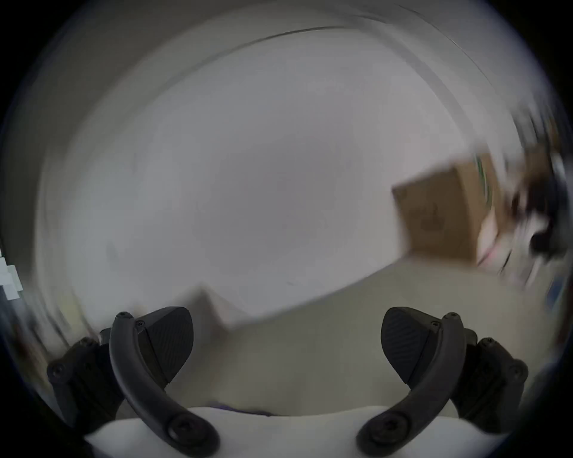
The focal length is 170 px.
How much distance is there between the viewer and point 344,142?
42.18 inches

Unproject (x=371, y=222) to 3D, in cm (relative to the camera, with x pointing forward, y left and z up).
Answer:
(110.6, -59.6, 5.3)

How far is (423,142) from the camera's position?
3.430ft

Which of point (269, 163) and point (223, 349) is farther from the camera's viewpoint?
point (269, 163)

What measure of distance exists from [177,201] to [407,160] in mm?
1813

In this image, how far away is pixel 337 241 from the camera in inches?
43.84

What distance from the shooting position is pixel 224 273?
112.1cm

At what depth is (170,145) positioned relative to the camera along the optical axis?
3.485 feet

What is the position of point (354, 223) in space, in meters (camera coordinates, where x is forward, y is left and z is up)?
(1.107, -0.466, 0.044)

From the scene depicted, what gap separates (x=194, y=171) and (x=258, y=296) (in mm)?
1019

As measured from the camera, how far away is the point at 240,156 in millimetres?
1087

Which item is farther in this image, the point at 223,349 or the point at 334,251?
the point at 334,251

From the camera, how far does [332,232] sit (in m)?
1.11

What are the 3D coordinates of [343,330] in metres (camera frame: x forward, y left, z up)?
(0.631, -0.245, -0.442)

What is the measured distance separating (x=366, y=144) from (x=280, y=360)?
1407mm

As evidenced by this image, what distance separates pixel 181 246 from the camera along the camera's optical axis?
1099 mm

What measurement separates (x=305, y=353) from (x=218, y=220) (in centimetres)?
95.1

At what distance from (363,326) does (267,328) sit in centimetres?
50.2

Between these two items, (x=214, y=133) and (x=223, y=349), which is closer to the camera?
(x=223, y=349)

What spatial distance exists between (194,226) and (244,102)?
103.2cm

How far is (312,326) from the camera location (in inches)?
29.14
